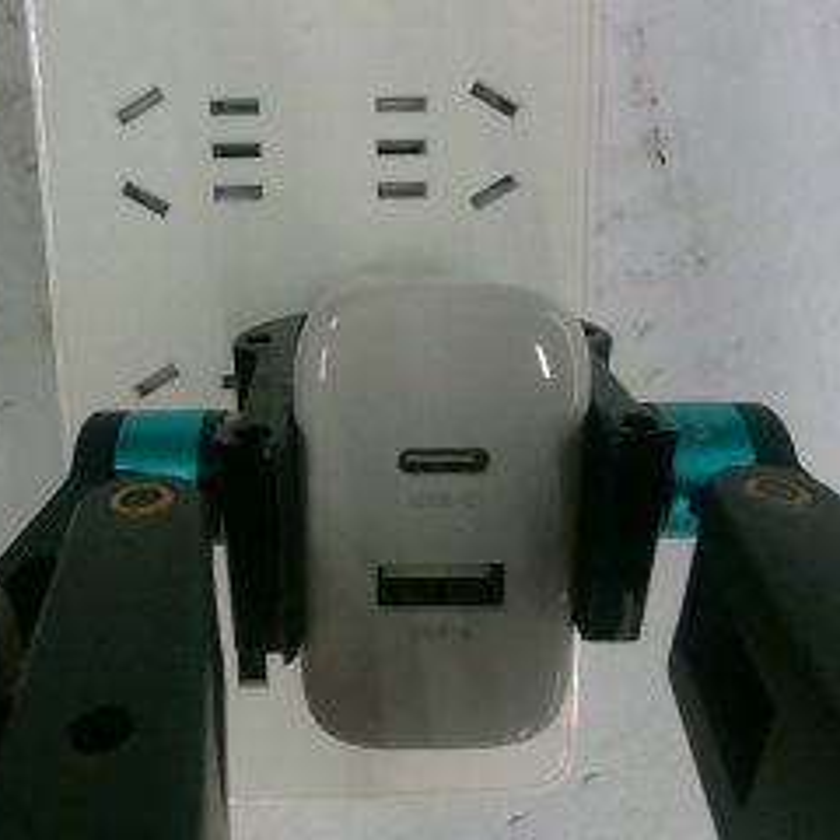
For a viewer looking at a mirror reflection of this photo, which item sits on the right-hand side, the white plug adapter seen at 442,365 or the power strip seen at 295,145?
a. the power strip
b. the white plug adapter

a

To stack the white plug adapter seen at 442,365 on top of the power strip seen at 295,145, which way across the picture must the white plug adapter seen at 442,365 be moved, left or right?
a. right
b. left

b

